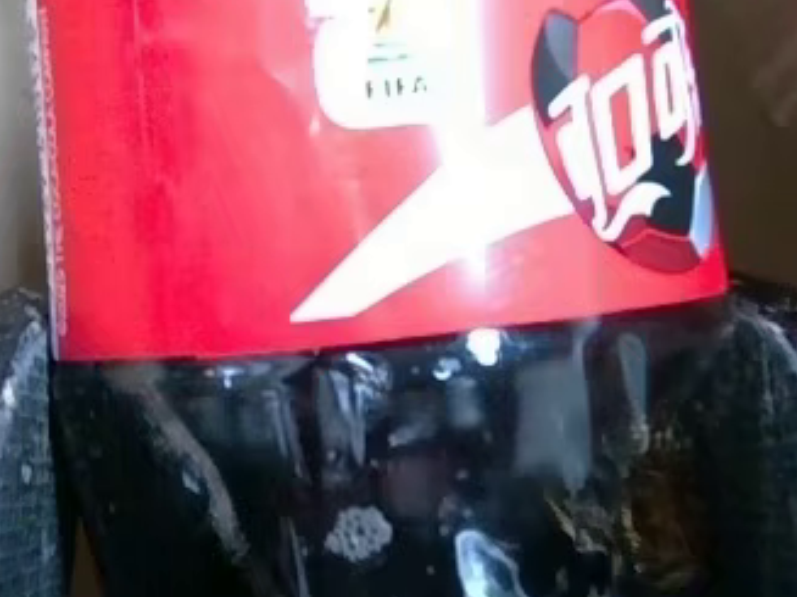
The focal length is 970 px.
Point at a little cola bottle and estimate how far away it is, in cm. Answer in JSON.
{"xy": [391, 279], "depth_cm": 6.8}
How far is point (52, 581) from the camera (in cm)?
7.7
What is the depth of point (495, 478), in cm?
6.7
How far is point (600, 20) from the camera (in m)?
0.07
